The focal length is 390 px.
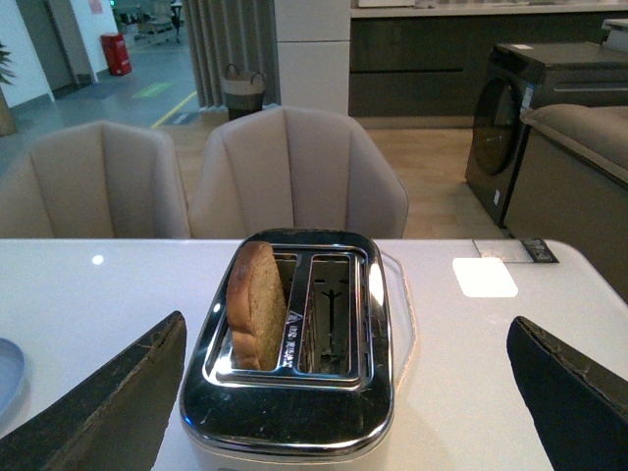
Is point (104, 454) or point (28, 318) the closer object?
point (104, 454)

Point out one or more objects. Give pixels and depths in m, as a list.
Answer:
- toaster (294, 417): 0.252 m
- bread (257, 304): 0.309 m

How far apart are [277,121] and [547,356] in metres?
0.887

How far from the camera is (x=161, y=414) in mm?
87

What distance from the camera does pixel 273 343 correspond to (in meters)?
0.340

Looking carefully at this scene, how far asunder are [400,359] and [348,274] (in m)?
0.184

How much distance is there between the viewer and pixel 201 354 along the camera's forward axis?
29.6 cm

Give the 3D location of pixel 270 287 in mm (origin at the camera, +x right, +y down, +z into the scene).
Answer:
(-39, 42, 349)

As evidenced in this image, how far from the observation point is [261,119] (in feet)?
2.932

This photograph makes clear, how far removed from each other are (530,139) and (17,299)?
1979mm

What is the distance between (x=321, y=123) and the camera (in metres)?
0.908

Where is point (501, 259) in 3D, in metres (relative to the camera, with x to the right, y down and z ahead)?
(0.335, 0.035, 0.694)

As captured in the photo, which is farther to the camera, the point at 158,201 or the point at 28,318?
the point at 158,201

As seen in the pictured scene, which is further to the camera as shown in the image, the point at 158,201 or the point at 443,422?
the point at 158,201

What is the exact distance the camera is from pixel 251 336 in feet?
0.968

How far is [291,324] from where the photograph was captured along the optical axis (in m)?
0.317

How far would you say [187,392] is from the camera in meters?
0.270

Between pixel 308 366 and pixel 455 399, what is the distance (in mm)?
238
